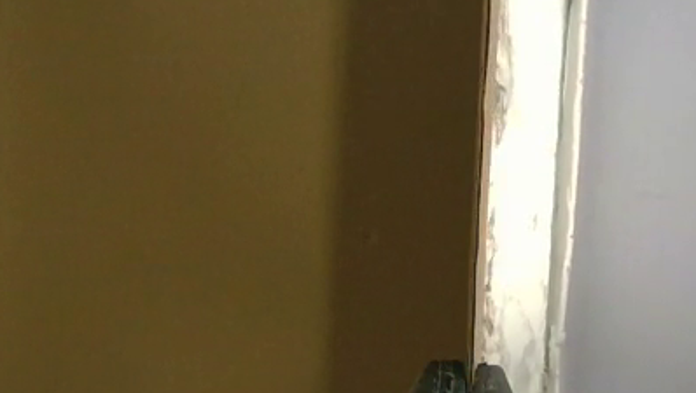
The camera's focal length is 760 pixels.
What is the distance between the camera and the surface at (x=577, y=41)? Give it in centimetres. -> 56.6 cm.
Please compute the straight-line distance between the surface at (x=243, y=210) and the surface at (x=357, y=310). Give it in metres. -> 0.042 m.
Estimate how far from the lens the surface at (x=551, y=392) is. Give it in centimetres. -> 53.7 cm.
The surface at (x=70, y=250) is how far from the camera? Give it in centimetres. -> 22.9 cm.
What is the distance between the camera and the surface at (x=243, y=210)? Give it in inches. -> 8.3 in.
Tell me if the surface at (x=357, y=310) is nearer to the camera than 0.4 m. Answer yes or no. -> Yes.
